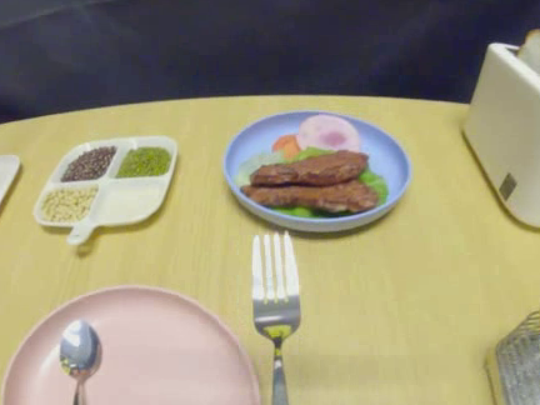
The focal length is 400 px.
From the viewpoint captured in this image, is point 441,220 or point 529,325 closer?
point 529,325

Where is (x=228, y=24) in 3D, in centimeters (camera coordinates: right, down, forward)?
(-7.2, -34.4, 60.8)

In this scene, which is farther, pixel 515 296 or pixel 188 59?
pixel 188 59

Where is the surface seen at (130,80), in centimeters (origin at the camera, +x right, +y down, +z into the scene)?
(-25.0, -25.8, 66.7)

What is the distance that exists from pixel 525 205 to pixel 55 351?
47.6 cm

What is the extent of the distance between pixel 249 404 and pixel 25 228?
1.092 ft

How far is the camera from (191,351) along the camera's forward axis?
27.9 cm

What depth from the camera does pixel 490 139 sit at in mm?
428

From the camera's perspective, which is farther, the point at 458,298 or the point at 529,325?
the point at 458,298

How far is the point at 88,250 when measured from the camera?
1.217 ft

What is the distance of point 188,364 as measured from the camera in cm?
27.2

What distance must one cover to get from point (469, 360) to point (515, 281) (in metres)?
0.115

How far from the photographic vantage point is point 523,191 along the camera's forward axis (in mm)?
364

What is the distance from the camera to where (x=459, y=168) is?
46.9cm

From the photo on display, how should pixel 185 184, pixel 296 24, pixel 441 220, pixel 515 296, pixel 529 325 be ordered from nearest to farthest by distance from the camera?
pixel 529 325
pixel 515 296
pixel 441 220
pixel 185 184
pixel 296 24

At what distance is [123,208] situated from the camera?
1.324ft

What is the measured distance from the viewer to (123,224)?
38.3 cm

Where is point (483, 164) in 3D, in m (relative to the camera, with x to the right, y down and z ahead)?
(0.262, -0.062, 0.450)

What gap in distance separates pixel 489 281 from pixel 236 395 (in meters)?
0.258

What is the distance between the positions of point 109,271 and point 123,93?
1.527ft

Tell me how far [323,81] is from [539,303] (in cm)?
54.5

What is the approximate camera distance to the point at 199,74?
2.201 ft

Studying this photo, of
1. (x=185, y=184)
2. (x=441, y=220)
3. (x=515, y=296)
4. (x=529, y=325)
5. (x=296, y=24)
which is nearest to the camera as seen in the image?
(x=529, y=325)
